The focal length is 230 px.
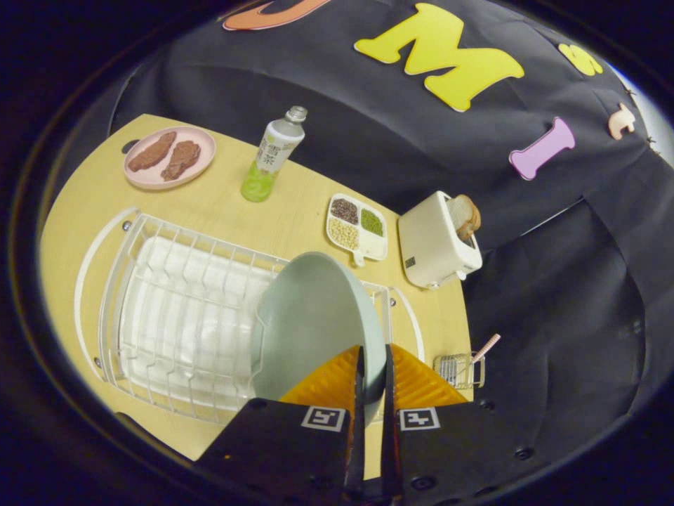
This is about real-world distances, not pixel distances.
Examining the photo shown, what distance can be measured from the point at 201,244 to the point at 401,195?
0.609 meters

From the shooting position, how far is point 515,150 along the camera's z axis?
1.552 feet

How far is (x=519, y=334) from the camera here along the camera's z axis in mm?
610

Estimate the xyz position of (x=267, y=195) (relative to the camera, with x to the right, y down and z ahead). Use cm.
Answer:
(-15.2, -13.8, 44.9)

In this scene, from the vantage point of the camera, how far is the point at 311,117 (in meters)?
0.487

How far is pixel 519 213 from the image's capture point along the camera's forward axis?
26.83 inches

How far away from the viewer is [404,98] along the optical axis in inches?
16.59

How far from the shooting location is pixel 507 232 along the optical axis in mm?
776

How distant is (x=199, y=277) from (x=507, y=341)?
1.007 m

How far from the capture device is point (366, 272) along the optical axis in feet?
1.714

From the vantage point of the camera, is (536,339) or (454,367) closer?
(454,367)

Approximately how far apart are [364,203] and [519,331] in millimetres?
807

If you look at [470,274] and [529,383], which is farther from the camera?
[470,274]

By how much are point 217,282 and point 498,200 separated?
2.912ft

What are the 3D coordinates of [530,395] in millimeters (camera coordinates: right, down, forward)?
(661, 606, 408)

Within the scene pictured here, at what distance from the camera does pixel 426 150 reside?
0.549 m

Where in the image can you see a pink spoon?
(487,347)

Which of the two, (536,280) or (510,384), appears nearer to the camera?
(510,384)
